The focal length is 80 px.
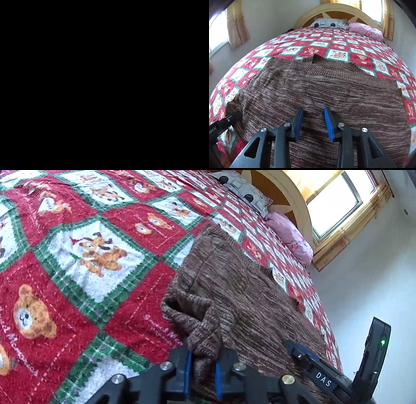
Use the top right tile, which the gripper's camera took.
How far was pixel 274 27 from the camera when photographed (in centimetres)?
127.3

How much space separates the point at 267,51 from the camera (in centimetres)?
35.3

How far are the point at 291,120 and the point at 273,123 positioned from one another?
0.174 feet

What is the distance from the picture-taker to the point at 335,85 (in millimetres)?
149

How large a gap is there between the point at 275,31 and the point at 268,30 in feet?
0.790

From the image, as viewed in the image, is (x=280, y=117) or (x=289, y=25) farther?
(x=289, y=25)

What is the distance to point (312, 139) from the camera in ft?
0.312

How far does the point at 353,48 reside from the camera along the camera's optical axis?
0.327 metres

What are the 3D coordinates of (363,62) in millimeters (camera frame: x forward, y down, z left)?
(232, -95, -176)

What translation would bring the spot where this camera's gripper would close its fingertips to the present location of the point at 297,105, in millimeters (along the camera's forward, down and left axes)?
(2, -9, 27)

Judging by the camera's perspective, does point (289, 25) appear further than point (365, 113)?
Yes

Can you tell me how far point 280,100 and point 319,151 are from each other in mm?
110

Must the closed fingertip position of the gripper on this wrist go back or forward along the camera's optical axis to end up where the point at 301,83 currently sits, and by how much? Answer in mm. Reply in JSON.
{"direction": "forward", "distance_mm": 34}

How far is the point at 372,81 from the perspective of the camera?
0.159m

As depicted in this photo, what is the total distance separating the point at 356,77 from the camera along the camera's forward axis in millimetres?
167

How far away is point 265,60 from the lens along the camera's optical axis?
11.09 inches

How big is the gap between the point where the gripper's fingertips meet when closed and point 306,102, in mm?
19

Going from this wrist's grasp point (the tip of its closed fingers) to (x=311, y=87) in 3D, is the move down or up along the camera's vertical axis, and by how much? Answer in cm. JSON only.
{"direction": "up", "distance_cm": 4.0}

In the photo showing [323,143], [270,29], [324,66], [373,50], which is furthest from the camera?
[270,29]

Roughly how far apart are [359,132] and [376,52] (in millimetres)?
493

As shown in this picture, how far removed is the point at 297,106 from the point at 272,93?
0.065m

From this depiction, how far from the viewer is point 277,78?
6.97 inches

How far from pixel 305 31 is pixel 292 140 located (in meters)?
0.990

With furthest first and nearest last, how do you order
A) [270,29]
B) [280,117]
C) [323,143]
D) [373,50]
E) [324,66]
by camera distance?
1. [270,29]
2. [373,50]
3. [324,66]
4. [280,117]
5. [323,143]

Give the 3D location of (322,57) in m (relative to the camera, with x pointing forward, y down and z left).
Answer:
(0.233, -0.097, -0.027)

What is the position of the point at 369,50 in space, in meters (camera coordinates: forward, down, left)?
(0.337, -0.224, -0.325)

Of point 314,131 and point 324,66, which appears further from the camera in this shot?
point 324,66
